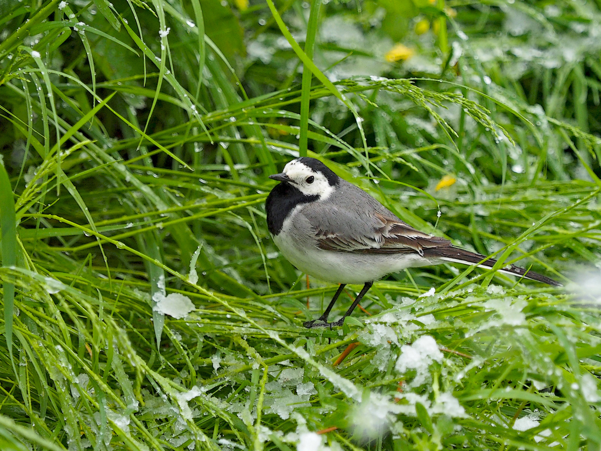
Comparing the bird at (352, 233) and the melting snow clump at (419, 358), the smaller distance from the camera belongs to the melting snow clump.
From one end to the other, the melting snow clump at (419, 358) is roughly 24 millimeters.
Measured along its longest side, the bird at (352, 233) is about 183 millimeters.
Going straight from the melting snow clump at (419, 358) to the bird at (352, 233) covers 122 millimeters.
